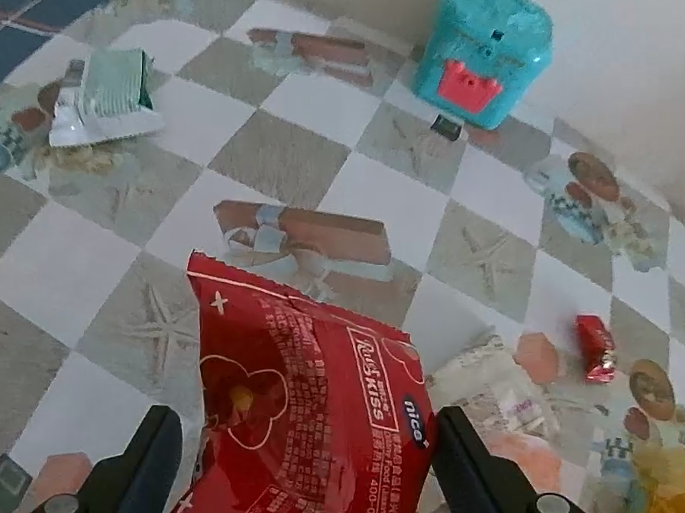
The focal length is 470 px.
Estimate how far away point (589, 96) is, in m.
0.310
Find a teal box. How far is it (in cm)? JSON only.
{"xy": [488, 46], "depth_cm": 24.6}
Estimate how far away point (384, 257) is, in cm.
24.7
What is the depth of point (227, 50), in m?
0.305
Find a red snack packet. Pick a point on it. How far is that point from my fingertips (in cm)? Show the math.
Where the fingertips would meet: at (301, 416), depth: about 13.1 cm
Red snack packet: at (318, 436), depth: about 9.2 cm
Forward = object depth - fingertip depth = 9.2 - 13.1 = -3.9 cm
Right of the fingertips: about 0.4 cm
Down from the fingertips: about -0.6 cm
Distance = sqrt(forward^2 + right^2 + down^2) = sqrt((-3.9)^2 + 0.4^2 + (-0.6)^2) = 4.0 cm
